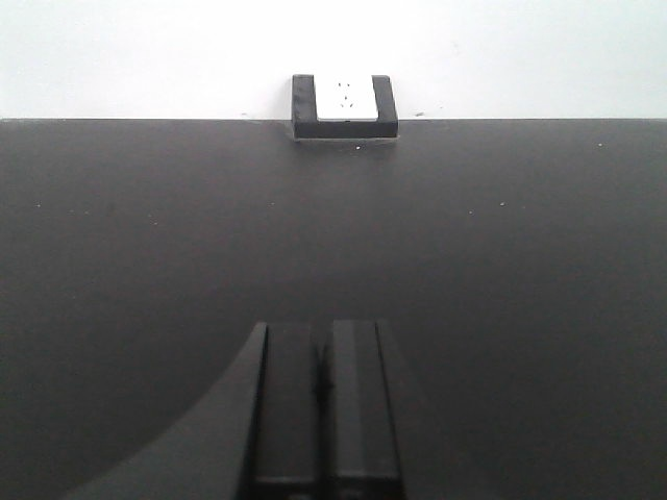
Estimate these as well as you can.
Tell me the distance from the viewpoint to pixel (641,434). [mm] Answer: ~294 mm.
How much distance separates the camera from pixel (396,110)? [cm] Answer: ~81.0 cm.
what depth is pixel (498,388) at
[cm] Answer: ~32.1 cm.
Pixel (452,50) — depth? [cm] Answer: ~77.5 cm.
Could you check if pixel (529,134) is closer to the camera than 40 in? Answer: Yes.
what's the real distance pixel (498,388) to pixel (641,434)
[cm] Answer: ~7.9 cm.
